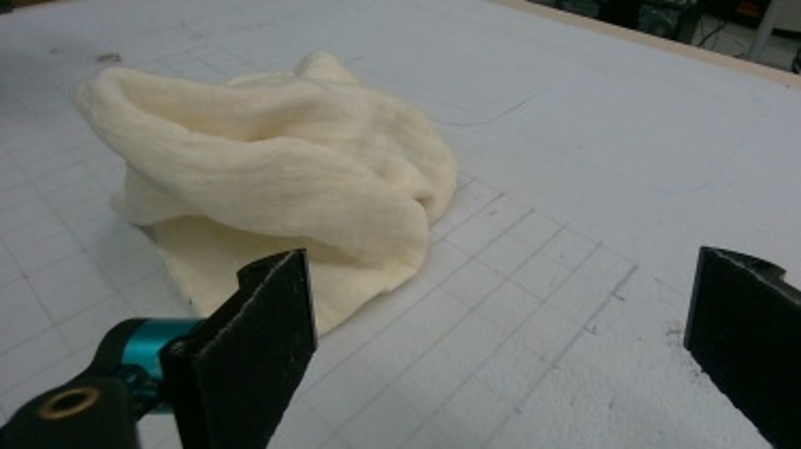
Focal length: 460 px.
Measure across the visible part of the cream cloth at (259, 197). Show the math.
Actual size ≈ 17.2 cm
Edge pixels: (115, 208), (455, 183)
Size in the image = √((455 - 115)² + (208 - 183)²) = 341 px
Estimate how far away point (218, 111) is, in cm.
18.1
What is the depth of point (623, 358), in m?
0.174
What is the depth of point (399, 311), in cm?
18.8
